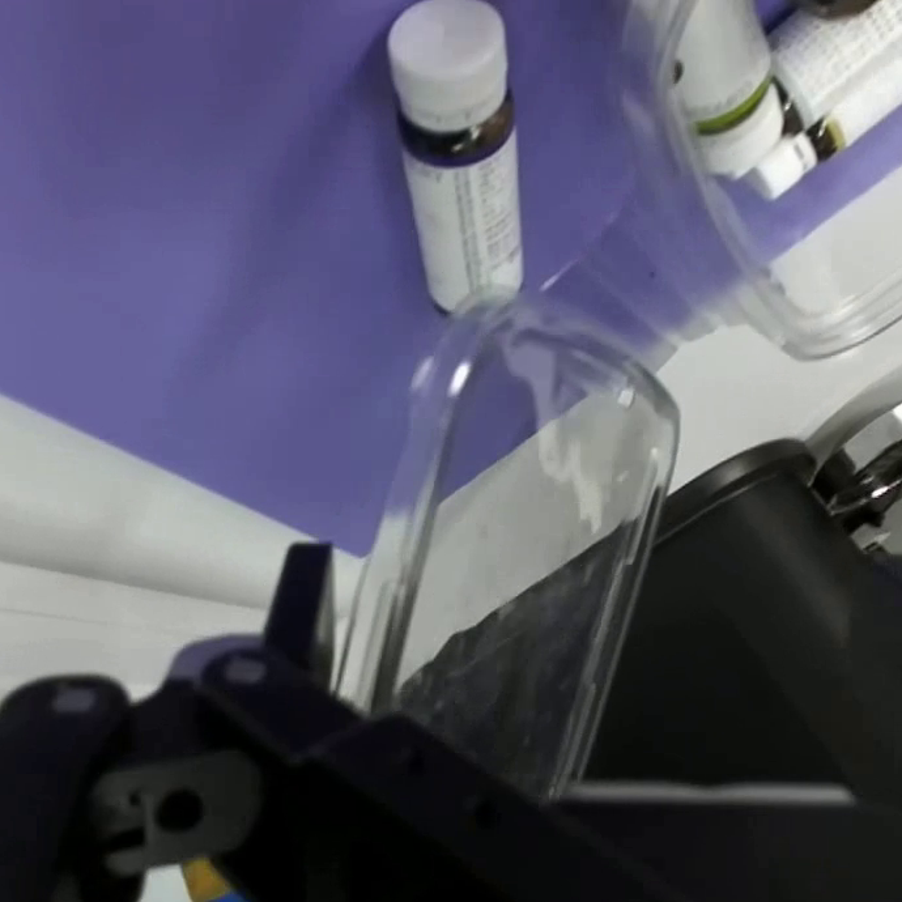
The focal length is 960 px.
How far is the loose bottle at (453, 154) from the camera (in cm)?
19.4
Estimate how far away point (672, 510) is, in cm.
51.1
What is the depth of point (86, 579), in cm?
29.7
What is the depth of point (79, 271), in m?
0.20
